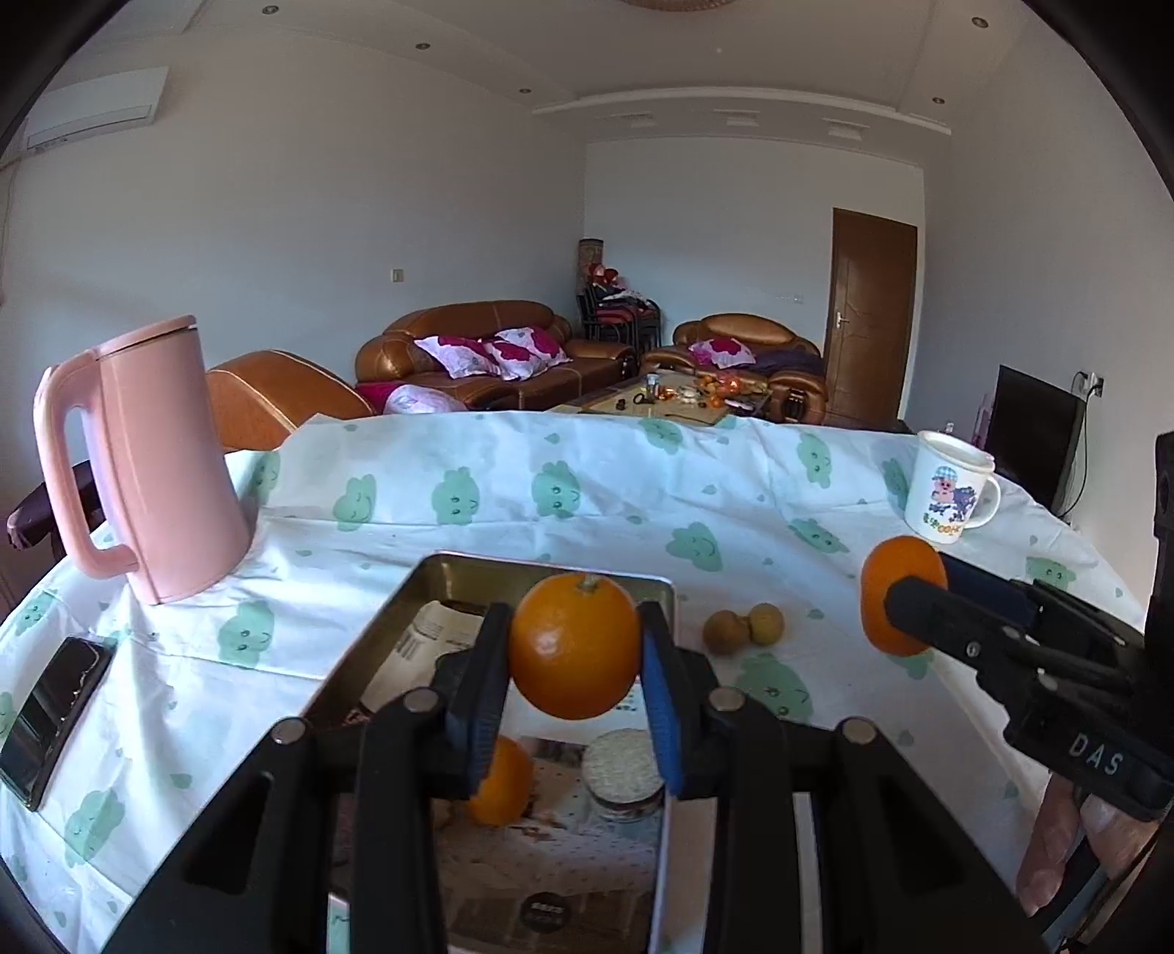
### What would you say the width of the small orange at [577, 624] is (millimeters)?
31 millimeters

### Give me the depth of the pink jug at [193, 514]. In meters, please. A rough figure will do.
0.26 meters

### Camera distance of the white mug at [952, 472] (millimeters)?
324 millimeters

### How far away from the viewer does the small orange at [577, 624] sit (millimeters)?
101 millimeters

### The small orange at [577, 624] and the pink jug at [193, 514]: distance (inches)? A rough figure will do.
14 inches

